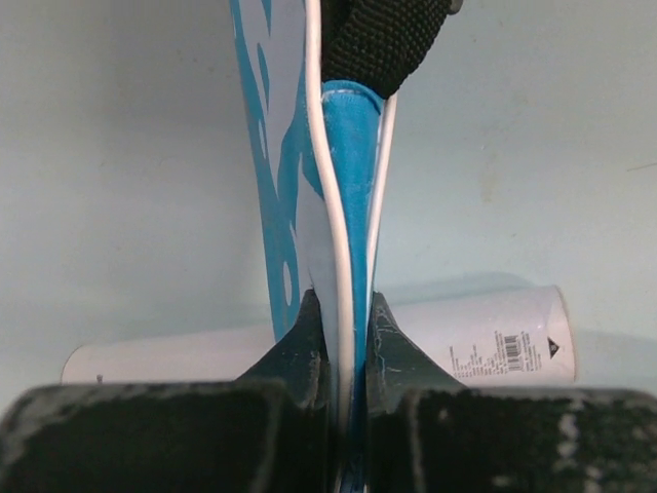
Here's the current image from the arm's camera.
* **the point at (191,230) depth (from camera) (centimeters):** 39
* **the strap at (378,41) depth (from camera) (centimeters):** 8
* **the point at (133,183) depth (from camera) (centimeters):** 40
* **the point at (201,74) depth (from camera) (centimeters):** 36
